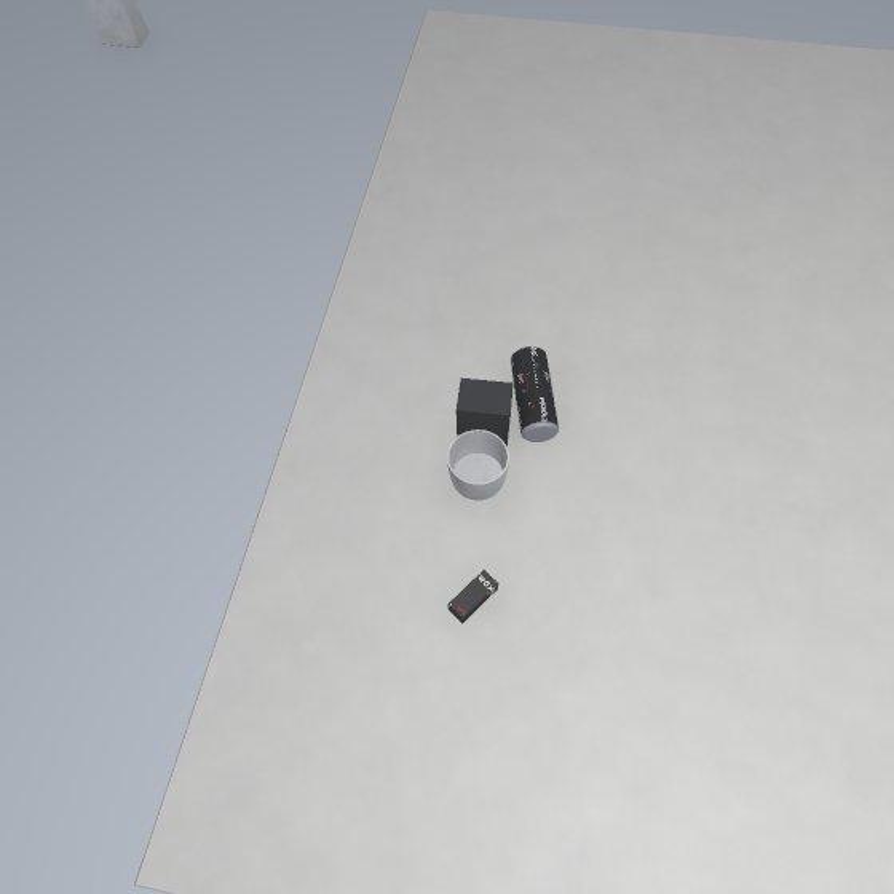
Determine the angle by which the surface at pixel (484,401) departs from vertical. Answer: 90°.
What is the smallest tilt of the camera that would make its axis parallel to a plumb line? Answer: 28°.
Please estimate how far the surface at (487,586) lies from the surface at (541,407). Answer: 25.8 centimeters.
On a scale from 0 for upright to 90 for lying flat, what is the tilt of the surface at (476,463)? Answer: 90°.
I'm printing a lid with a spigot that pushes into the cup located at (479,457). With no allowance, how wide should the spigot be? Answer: 7.7 centimeters.
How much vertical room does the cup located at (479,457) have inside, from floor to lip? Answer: 5.6 centimeters.
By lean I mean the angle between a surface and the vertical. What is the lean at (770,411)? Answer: 90°.
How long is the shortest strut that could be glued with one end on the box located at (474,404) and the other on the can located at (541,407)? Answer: 0.9 centimeters.
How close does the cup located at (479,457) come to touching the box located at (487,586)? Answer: 10.4 centimeters.
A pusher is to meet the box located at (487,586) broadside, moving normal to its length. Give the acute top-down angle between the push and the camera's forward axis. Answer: 44°.
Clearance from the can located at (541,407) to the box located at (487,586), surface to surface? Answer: 20.1 centimeters.
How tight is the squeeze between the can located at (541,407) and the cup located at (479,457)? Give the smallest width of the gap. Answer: 4.0 centimeters.
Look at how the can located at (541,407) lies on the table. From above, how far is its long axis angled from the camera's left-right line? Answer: 86°.
